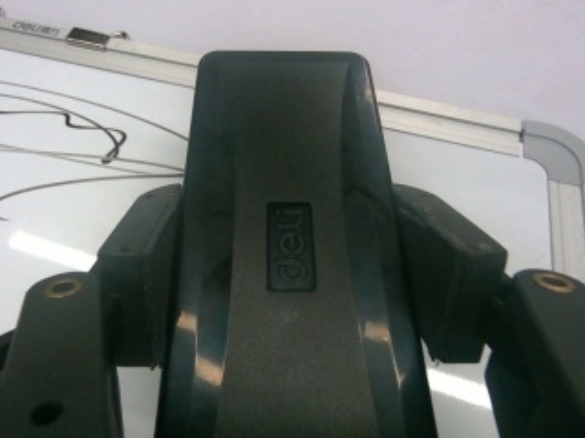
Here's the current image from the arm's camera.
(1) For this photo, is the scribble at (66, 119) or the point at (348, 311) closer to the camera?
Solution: point at (348, 311)
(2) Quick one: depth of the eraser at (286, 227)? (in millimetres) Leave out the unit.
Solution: 85
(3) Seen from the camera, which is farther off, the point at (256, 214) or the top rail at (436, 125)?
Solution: top rail at (436, 125)
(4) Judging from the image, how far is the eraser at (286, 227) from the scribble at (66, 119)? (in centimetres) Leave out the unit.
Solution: 11.4
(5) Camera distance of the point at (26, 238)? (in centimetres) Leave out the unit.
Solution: 12.3
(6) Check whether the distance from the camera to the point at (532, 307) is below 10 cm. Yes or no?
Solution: yes
